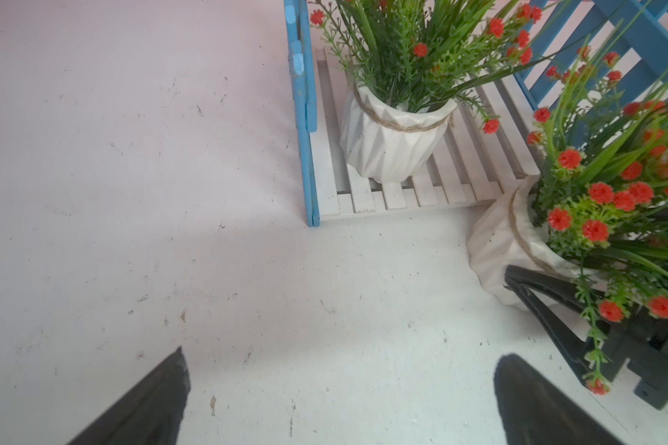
How big is the sideways gap from the hand to the rack at (301, 88), and which way in cm?
Answer: 1.8 cm to the left
How far into the scene is the rack at (301, 88), counting from the camera in cm?
Answer: 15.8 cm
